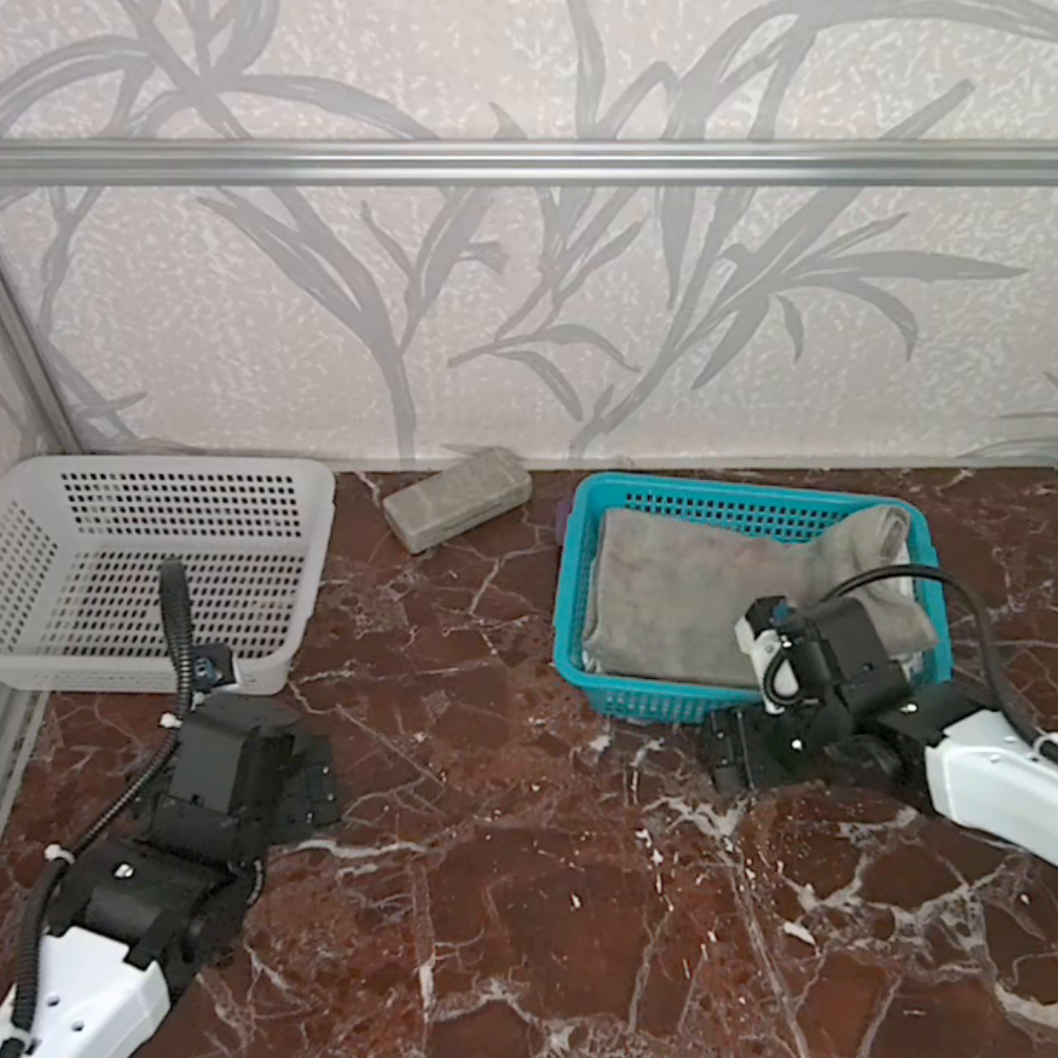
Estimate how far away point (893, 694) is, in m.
0.720
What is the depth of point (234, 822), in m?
0.594
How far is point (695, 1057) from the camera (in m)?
0.833
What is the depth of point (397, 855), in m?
0.940
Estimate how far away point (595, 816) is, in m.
0.963
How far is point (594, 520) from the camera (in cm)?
108.8
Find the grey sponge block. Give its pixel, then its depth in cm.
(490, 483), 119.5 cm
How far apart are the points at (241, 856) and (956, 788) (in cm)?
42.7
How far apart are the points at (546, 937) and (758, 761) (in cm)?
24.5
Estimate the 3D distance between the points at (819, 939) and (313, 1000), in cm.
42.7
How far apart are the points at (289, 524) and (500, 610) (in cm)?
25.1
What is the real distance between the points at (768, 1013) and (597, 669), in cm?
32.6
